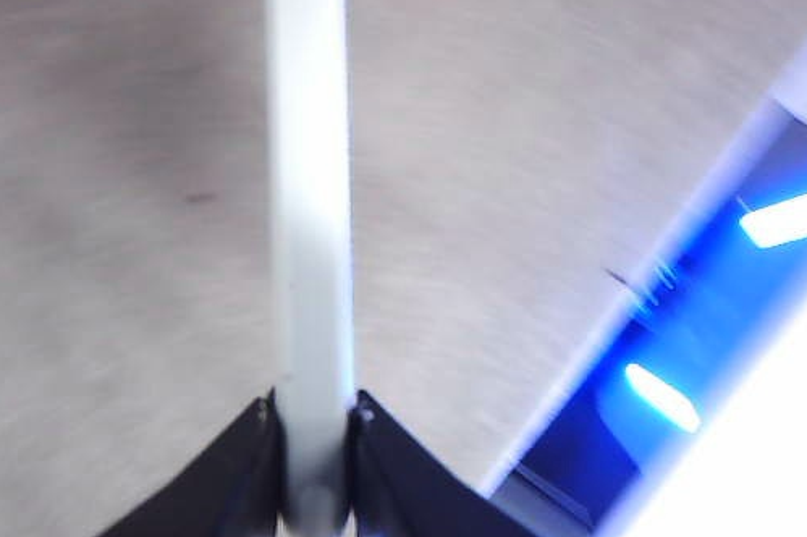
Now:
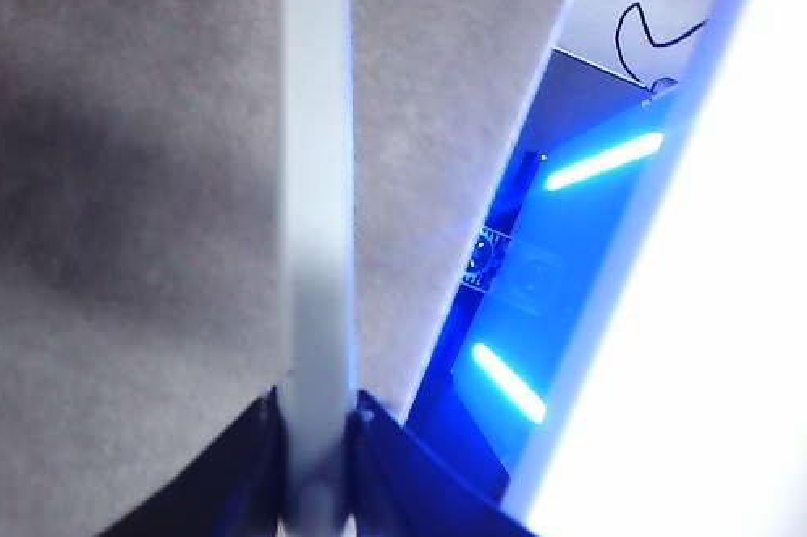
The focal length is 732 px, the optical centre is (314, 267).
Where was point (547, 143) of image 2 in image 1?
[752, 193]
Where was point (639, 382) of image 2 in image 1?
out of view
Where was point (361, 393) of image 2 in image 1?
on the gripper
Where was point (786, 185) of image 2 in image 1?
out of view
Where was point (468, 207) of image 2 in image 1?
[740, 123]
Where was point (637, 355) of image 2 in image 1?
out of view
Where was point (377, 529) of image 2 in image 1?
on the gripper
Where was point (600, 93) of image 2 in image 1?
out of view
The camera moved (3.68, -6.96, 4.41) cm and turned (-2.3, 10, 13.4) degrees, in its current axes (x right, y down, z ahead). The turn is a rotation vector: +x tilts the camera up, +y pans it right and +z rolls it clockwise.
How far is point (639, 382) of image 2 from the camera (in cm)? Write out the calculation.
Same point in image 1: out of view, so can't triangulate
Depth ≈ 24.0 cm
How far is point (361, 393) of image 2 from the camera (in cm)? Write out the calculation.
Same point in image 1: it moves with the camera, so can't triangulate
Depth ≈ 13.0 cm
